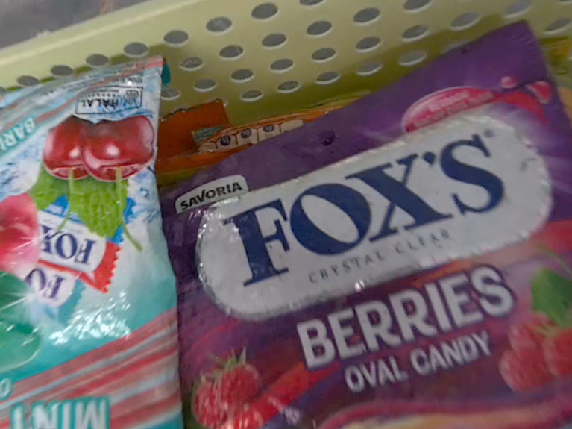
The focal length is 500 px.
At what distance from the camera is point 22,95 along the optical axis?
0.533ft

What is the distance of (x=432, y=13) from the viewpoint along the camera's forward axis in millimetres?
175

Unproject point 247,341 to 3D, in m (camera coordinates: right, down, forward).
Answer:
(-0.012, 0.032, 0.140)

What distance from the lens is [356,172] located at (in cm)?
15.0

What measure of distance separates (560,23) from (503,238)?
8.5 centimetres

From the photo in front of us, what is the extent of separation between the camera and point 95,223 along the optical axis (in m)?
0.14

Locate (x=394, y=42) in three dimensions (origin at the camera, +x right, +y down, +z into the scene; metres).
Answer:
(0.036, -0.056, 0.186)

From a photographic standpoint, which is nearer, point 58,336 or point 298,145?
point 58,336

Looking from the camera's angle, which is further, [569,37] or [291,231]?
[569,37]

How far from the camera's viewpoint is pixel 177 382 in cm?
13.9

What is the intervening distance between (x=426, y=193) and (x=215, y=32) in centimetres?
8.0

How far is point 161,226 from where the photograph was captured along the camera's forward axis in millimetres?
146

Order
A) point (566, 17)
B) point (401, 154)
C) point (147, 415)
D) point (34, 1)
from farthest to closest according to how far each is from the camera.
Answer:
point (34, 1) → point (566, 17) → point (401, 154) → point (147, 415)

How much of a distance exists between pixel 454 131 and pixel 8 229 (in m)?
0.13

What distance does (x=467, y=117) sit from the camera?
0.16 metres

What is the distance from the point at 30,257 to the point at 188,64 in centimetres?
8.4

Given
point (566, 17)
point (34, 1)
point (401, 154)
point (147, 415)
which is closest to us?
point (147, 415)

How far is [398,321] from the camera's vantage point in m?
0.14

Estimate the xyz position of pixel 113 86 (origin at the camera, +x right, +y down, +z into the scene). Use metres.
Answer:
(-0.055, -0.038, 0.151)

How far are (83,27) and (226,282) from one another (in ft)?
0.30

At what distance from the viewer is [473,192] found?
0.496ft

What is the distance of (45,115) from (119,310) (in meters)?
0.07

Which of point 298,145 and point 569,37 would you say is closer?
point 298,145
